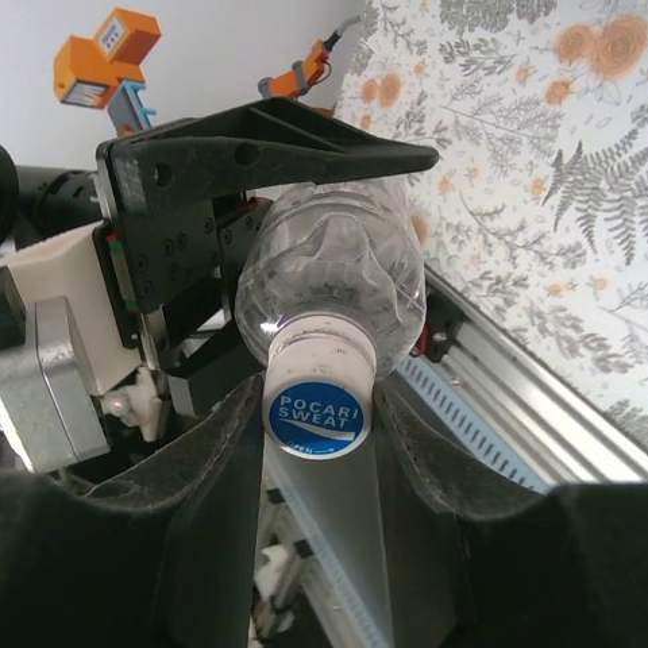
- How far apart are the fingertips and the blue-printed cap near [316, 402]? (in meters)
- 0.018 metres
